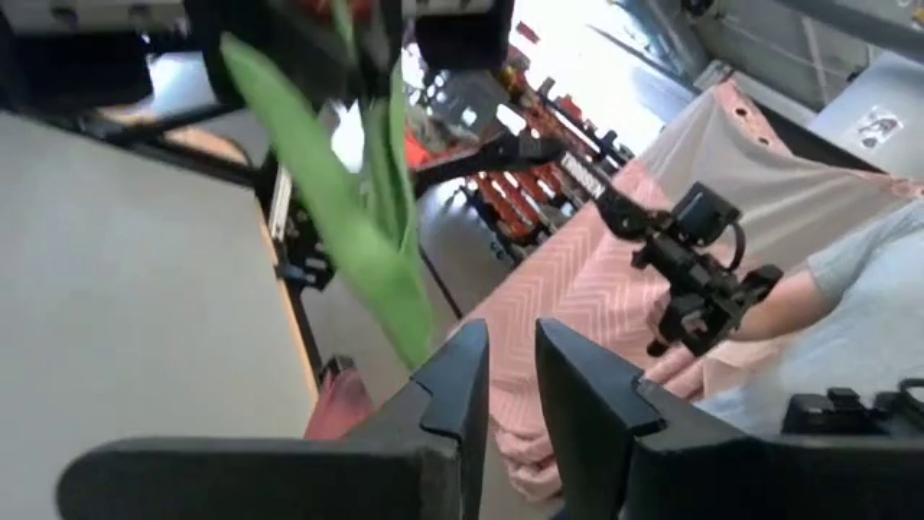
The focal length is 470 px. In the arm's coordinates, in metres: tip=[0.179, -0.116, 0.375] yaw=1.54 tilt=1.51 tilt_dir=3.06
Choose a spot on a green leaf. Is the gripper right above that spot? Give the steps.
Green leaf: at (340, 202)
Going straight down, the gripper lands: below the picture
Offset right in the picture: about -0.051 m
Offset up in the picture: about 0.027 m
Picture right, in the arm's axes = (cos(yaw), sin(yaw)) = (cos(1.54), sin(1.54)) = (0.031, 1.000)
Picture up, in the arm's axes = (-sin(yaw), cos(yaw)) = (-1.000, 0.031)
Move = offset right * picture right + offset up * picture up = -0.051 * (0.031, 1.000) + 0.027 * (-1.000, 0.031) = (-0.029, -0.050) m
Goal = tip + move = (0.179, -0.116) + (-0.029, -0.050) = (0.150, -0.166) m
Distance to move = sqrt((-0.029)^2 + (-0.050)^2) = 0.058 m
Lined up (within 0.02 m)? 0.058 >= 0.02, so no
